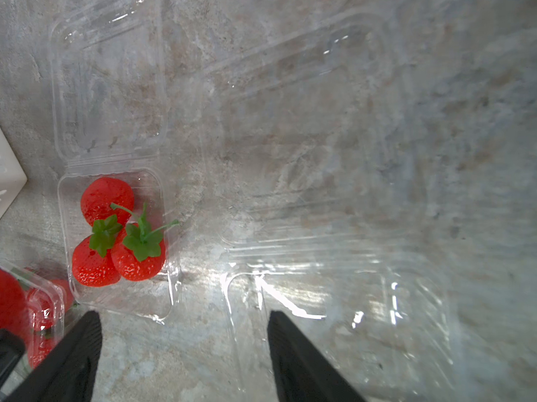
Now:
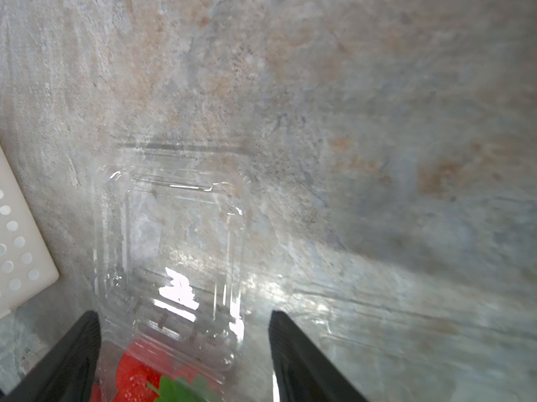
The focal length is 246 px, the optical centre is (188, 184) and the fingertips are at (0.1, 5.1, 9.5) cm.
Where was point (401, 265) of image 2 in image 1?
[263, 12]
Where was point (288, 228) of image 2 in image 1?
[193, 25]
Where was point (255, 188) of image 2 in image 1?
[168, 5]
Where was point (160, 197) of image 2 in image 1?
[105, 51]
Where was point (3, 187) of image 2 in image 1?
out of view
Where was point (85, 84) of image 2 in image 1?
out of view
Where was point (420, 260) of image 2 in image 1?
[272, 2]
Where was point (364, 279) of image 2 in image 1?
[245, 37]
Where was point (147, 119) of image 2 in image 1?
out of view
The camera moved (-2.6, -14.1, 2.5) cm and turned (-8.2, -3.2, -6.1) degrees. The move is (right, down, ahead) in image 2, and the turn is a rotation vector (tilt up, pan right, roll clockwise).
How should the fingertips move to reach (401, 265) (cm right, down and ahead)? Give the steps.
Same point in image 1: (263, 12)
Lens distortion: small
With the camera's turn undone = (263, 12) rotated by (8.2, 3.2, 6.1) degrees = (311, -40)
Shift in y = -40 - 265 = -305 px
Pixels from centre = -40 - 184 = -224 px
Depth = (focal length * move down - pixels from centre * move ahead) / shift = (246 * (-14.1) - (-224) * 2.5) / (-305) = (-3468.6 - (-560)) / (-305) = -2908.6 / (-305) = 9.5 cm
Right of the camera ~ 8.3 cm
Down from the camera ~ 2.9 cm
From the fingertips = (right, down, depth) - fingertips = (8.3, 2.9, 9.5) - (0.1, 5.1, 9.5) = (8.2, -2.2, 0.0) cm
Would the fingertips close on that exact spot? no
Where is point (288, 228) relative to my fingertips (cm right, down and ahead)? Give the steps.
Same point in image 1: (193, 25)
Lens distortion: small
With the camera's turn undone = (193, 25) rotated by (8.2, 3.2, 6.1) degrees = (229, -29)
Shift in y = -29 - 228 = -257 px
Pixels from centre = -29 - 184 = -213 px
Depth = (focal length * move down - pixels from centre * move ahead) / shift = (246 * (-14.1) - (-213) * 2.5) / (-257) = (-3468.6 - (-532.5)) / (-257) = -2936.1 / (-257) = 11.4 cm
Right of the camera ~ 4.7 cm
Down from the camera ~ 1.9 cm
From the fingertips = (right, down, depth) - fingertips = (4.7, 1.9, 11.4) - (0.1, 5.1, 9.5) = (4.6, -3.2, 1.9) cm
Would the fingertips close on that exact spot? no
